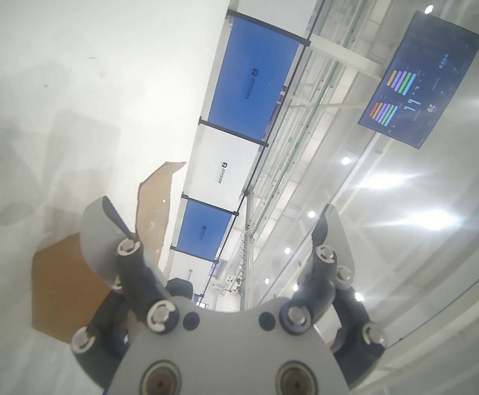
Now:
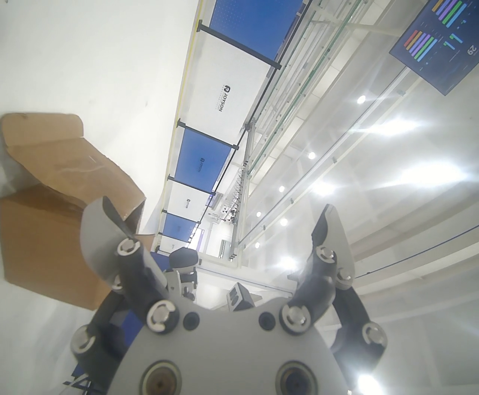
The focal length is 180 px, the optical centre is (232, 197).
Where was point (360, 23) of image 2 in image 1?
[329, 103]
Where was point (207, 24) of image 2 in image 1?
[206, 119]
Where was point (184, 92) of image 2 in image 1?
[188, 170]
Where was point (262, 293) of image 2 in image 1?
hidden
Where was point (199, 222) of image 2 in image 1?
[202, 295]
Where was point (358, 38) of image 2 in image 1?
[331, 113]
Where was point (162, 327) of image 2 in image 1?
on the gripper
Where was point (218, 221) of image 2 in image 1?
[223, 293]
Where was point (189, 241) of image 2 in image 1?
hidden
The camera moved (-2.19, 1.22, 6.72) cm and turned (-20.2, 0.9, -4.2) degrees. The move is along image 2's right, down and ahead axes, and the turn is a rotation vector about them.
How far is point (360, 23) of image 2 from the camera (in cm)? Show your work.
Match in image 1: (329, 103)
Lens distortion: too large to triangulate
Depth ~ 372.1 cm
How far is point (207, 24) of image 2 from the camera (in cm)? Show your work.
Match in image 1: (206, 119)
Lens distortion: too large to triangulate
Depth ~ 222.0 cm
